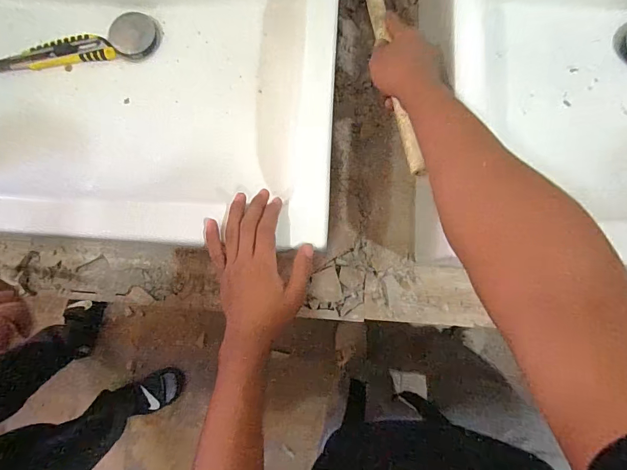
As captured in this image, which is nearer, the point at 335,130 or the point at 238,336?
the point at 238,336

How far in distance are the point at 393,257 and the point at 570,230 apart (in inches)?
11.74

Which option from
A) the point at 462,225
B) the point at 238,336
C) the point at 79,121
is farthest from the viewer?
the point at 79,121

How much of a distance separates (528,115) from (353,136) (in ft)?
0.746

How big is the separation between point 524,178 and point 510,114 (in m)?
0.284

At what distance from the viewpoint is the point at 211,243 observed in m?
0.375

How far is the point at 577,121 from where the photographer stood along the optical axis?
517 mm

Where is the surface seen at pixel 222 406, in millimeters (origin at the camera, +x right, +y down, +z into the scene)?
(-86, 161, 343)

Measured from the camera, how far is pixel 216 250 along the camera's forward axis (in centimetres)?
37.5

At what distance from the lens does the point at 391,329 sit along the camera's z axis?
1230mm

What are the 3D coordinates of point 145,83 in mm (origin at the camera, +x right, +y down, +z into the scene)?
(-244, -219, 524)

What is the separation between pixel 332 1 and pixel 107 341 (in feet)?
1.998

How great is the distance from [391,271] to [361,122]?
0.223m

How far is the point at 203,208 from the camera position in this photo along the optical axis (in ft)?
1.373

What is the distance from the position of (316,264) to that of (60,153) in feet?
1.234

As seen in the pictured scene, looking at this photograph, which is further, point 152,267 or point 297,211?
point 152,267

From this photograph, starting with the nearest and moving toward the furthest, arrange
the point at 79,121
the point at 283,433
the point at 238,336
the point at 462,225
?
the point at 462,225
the point at 238,336
the point at 79,121
the point at 283,433

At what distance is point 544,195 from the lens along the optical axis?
0.260 meters

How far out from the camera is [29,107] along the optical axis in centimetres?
50.4

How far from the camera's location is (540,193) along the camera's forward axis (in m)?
0.261

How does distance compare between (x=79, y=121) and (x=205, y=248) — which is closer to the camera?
(x=205, y=248)

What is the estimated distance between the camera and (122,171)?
461mm

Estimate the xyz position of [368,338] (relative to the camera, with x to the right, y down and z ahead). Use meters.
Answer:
(0.176, 0.345, 1.252)
